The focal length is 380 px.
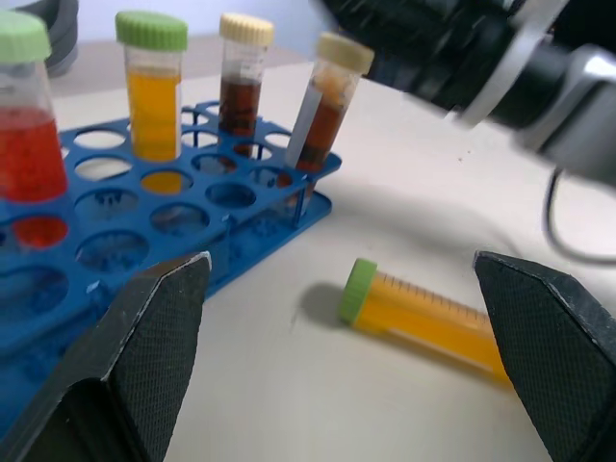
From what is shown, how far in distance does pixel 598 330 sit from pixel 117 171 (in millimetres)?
235

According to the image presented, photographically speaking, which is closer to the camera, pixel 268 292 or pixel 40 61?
pixel 40 61

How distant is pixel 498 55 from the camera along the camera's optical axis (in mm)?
179

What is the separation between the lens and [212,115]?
29.2cm

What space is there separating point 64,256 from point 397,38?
0.179 m

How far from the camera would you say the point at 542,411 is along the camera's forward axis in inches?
2.88

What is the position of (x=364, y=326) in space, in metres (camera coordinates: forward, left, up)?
(0.206, -0.031, -0.051)

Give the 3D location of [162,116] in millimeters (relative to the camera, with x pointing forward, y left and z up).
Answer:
(215, 82, 66)

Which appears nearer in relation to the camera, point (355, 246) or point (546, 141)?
point (546, 141)

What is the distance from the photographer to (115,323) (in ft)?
0.211

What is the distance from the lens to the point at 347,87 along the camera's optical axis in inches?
9.13

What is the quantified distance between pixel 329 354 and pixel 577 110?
17.4cm

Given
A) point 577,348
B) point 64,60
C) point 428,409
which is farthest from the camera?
point 64,60

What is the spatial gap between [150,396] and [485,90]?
195mm

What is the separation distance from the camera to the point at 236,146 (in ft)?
0.884

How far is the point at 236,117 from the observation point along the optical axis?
27.0cm

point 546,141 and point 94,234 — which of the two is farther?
point 546,141

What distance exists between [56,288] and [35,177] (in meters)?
0.060

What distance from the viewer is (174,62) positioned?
0.659 feet

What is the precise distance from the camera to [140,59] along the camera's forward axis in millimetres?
194

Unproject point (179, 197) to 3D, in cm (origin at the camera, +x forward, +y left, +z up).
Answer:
(20.3, 6.8, 1.9)

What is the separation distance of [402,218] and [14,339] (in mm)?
259

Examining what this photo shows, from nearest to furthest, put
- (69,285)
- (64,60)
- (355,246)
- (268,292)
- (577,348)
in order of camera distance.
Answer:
(577,348) < (69,285) < (268,292) < (355,246) < (64,60)
